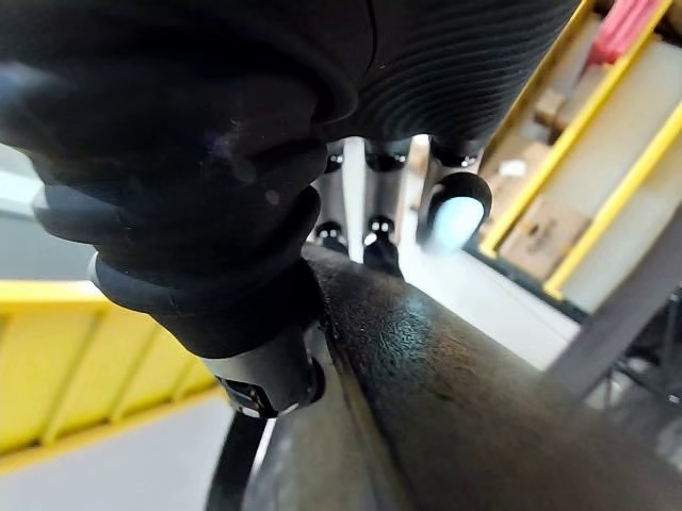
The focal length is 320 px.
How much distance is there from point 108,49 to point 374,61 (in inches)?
2.05

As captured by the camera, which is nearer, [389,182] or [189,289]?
[189,289]

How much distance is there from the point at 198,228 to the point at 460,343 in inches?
2.55

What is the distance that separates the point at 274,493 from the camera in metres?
0.093

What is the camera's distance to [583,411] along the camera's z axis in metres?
0.064

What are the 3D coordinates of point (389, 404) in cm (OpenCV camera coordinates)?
(1.0, 2.3, 5.5)

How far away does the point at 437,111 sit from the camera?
0.325 feet

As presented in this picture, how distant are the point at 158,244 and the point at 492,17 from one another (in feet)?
0.272

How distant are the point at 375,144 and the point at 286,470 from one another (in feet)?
0.394

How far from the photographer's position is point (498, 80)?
0.285 feet

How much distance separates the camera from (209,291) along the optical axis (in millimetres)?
72

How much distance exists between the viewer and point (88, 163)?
0.164 feet

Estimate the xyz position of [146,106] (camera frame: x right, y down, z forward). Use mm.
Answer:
(-26, -23, 45)

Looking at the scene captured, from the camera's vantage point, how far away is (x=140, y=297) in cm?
7.1

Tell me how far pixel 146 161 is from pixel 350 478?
0.216 feet

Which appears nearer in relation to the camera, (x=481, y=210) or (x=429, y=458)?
(x=429, y=458)

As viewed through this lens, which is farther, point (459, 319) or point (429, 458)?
point (459, 319)

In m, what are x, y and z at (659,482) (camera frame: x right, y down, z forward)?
(0.051, 0.034, 0.049)

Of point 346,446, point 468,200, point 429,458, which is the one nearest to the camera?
point 429,458

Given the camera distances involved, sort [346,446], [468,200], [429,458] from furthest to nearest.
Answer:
[468,200], [346,446], [429,458]

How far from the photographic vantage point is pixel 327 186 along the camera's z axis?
0.140m

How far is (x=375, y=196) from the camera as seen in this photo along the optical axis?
14.5 centimetres

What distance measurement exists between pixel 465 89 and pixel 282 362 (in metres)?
0.091
